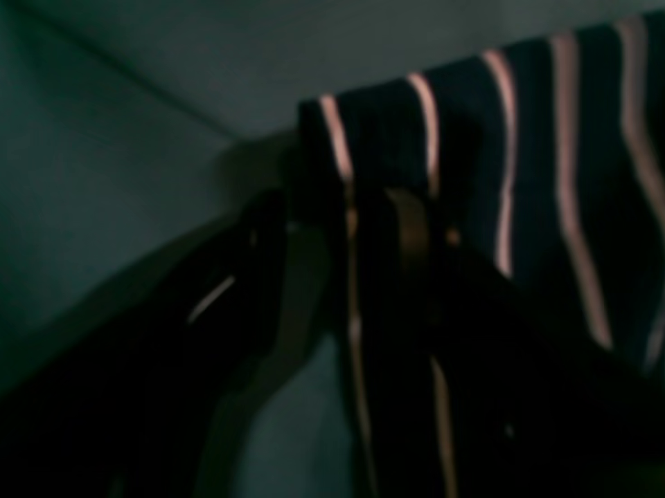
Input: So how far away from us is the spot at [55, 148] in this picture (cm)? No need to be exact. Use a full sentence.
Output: In this image, the depth of the spot at [55, 148] is roughly 11 centimetres.
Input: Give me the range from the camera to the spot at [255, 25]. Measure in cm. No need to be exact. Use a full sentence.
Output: The spot at [255, 25] appears at a camera distance of 11 centimetres.
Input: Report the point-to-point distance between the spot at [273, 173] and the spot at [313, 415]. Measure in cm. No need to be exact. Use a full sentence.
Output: The Euclidean distance from the spot at [273, 173] to the spot at [313, 415] measures 8 centimetres.
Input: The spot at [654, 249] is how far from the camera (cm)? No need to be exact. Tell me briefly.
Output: The depth at the spot at [654, 249] is 13 centimetres.
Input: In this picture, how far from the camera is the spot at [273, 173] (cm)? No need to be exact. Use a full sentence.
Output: Along the camera's viewing axis, the spot at [273, 173] is 12 centimetres out.
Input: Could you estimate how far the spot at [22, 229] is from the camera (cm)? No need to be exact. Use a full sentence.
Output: From where the picture was taken, the spot at [22, 229] is about 11 centimetres away.
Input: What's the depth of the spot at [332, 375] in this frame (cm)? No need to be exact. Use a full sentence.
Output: In camera coordinates, the spot at [332, 375] has a depth of 13 centimetres.
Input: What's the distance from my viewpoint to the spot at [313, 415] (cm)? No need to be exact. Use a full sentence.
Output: The camera sees the spot at [313, 415] at a depth of 13 centimetres.
